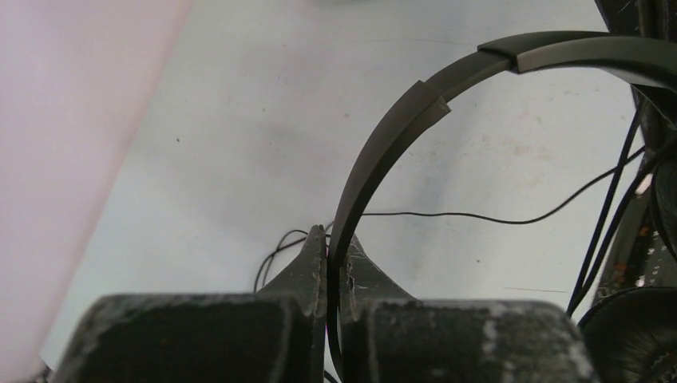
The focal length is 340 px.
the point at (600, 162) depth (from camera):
34.6 centimetres.
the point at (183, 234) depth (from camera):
52.3 centimetres.
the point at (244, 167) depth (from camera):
50.5 centimetres.
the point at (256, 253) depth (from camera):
47.0 centimetres.
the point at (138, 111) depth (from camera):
60.5 centimetres.
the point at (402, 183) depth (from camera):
41.5 centimetres.
